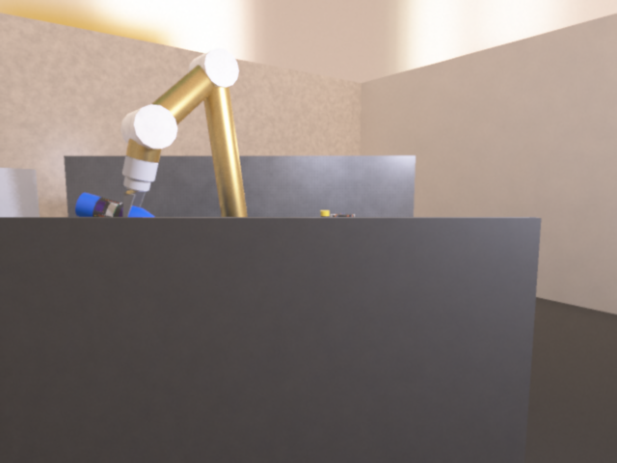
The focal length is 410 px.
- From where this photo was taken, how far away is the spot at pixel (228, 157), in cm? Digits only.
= 111.4
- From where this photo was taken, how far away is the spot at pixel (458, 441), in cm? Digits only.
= 90.6
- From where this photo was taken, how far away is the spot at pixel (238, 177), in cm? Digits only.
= 113.9
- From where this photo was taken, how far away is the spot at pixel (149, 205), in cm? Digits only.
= 188.7
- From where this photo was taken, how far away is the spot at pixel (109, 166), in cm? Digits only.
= 186.6
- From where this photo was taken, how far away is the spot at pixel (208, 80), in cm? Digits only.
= 104.4
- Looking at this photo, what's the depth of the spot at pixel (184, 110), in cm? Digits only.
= 99.3
